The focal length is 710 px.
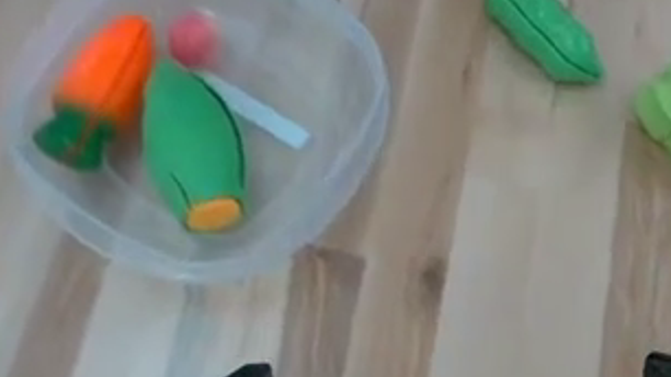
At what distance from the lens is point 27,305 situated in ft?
1.21

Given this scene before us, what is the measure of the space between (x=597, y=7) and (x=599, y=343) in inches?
8.32

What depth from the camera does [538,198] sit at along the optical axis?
0.40 m

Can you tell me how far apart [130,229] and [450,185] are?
6.87 inches

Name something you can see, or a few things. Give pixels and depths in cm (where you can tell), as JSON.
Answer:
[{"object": "carrot", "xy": [99, 80], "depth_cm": 37.4}, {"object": "bowl", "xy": [343, 128]}]

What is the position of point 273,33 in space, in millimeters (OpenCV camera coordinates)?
(-35, -89, 432)

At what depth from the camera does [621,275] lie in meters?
0.38

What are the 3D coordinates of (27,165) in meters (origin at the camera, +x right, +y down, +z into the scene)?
(-0.148, -0.010, 0.357)

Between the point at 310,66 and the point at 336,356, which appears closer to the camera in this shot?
the point at 336,356

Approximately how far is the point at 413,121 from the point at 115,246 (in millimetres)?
178

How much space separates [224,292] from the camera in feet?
1.22

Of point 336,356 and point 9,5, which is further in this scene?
point 9,5

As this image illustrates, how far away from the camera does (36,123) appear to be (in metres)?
0.37

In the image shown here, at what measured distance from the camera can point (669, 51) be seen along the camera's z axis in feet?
1.42

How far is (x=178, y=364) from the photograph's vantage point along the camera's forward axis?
1.177 ft

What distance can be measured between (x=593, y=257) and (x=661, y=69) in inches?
5.21

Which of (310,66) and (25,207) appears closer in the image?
(25,207)

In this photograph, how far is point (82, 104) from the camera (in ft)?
1.21
